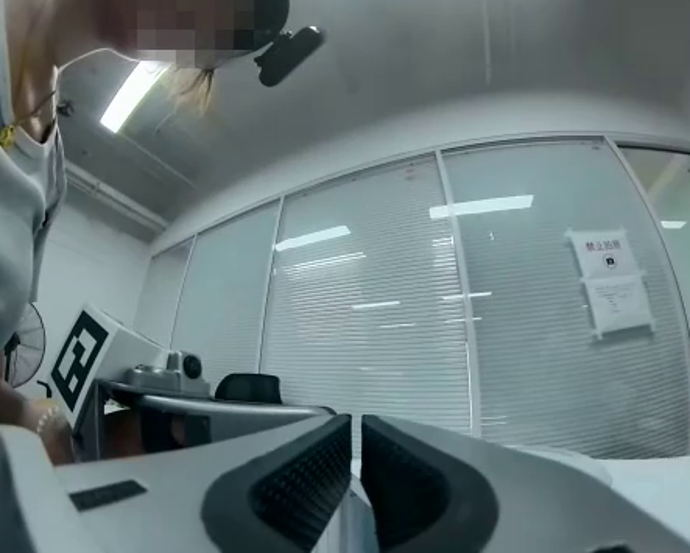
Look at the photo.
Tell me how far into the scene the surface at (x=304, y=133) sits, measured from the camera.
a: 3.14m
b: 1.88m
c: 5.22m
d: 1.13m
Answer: b
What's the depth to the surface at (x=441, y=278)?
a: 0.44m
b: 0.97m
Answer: b
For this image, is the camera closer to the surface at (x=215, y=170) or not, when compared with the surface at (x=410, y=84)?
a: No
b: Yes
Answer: a
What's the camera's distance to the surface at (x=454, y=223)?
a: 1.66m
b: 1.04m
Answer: b
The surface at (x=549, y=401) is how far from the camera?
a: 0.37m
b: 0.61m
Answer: b
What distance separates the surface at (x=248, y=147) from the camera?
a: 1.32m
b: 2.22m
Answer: b
